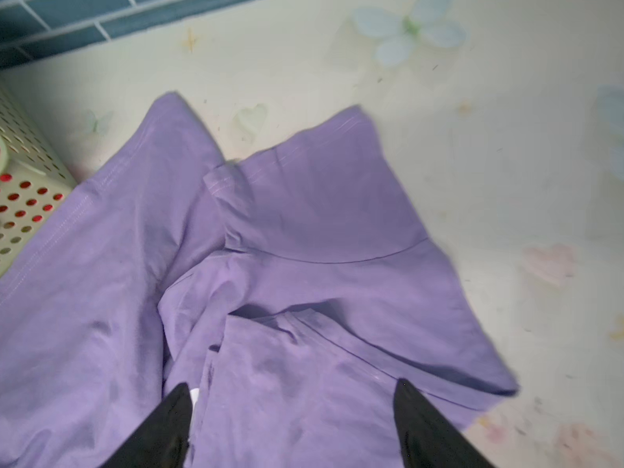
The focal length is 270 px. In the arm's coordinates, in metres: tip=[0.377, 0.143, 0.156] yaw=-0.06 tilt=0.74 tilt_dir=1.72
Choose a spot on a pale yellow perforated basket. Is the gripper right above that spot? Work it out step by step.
Pale yellow perforated basket: pixel (6, 192)
Where the gripper would land: (316, 349)
Gap right in the picture ~ -0.263 m
Gap up in the picture ~ 0.125 m
Picture right, in the arm's axes = (cos(yaw), sin(yaw)) = (cos(-0.06), sin(-0.06)) = (0.998, -0.060)
Picture up, in the arm's axes = (-sin(yaw), cos(yaw)) = (0.060, 0.998)
Move = gap right * picture right + gap up * picture up = -0.263 * (0.998, -0.060) + 0.125 * (0.060, 0.998) = (-0.255, 0.141) m
Goal = tip + move = (0.377, 0.143) + (-0.255, 0.141) = (0.122, 0.284) m
Length of the move = sqrt((-0.255)**2 + 0.141**2) = 0.291 m
Lined up (within 0.02 m)? 0.291 >= 0.02, so no
